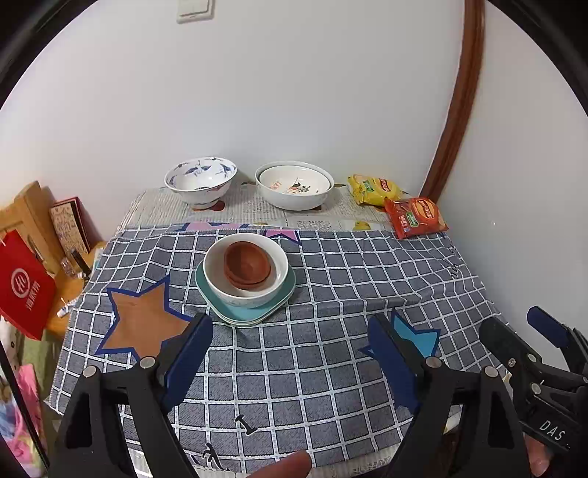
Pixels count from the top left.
Query: Estimate the camera's range to point (197,279). Measure in meters. Round it. Just the number.
Result: 0.33
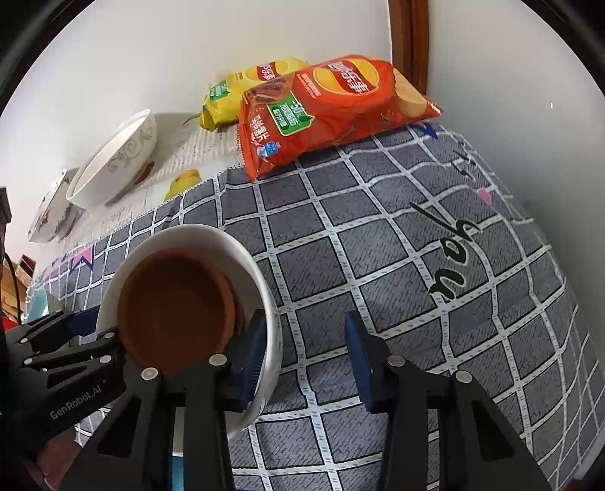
Query: Estimate the camera's range to point (365,256). Measure in meters. Round it. Just the number.
Result: 0.15
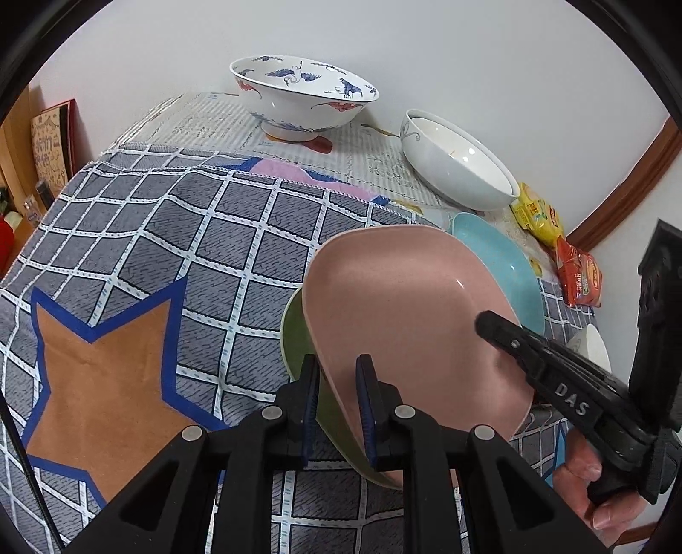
Query: Estimate the camera's range to point (403,116). Measure in meters. Round it. Just the number.
Result: 0.35
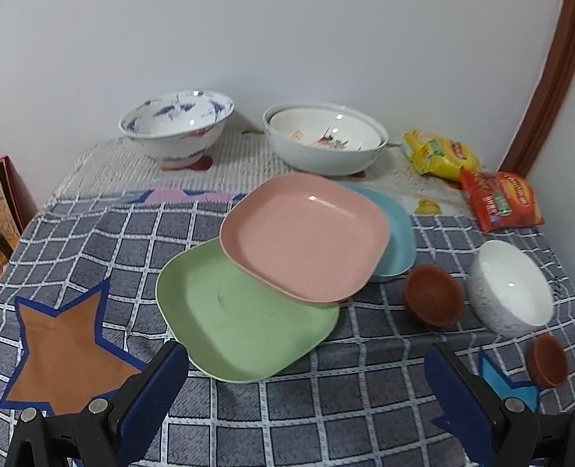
Query: Estimate the camera's range to point (413,436). Measure in meters. Round it. Just the number.
Result: 0.18
